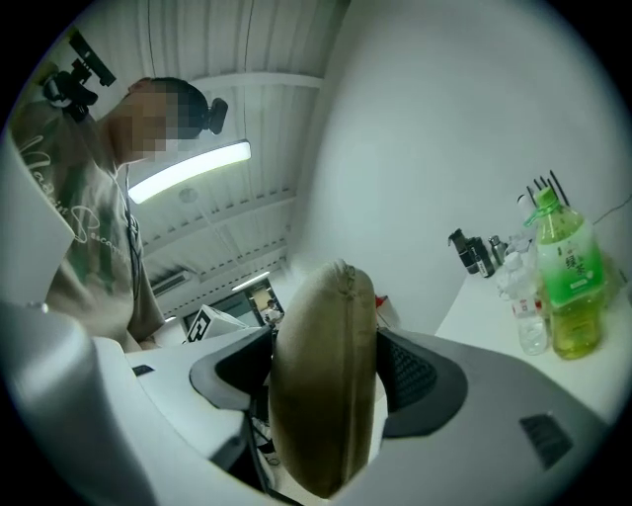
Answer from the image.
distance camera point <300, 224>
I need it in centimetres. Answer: About 280cm.
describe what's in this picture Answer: A gripper's two dark-padded jaws are around a tan, elongated, soft-looking object with a seam, with a person with a blurred face looking down at the left and plastic bottles, one with green liquid, on a white surface at the right.
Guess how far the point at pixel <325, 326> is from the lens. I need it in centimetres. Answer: About 9cm.
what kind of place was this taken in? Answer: It's an indoor room with white walls, a ribbed metal-looking ceiling and long strip lights.
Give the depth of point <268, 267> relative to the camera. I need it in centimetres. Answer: About 497cm.
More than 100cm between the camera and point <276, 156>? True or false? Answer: True.
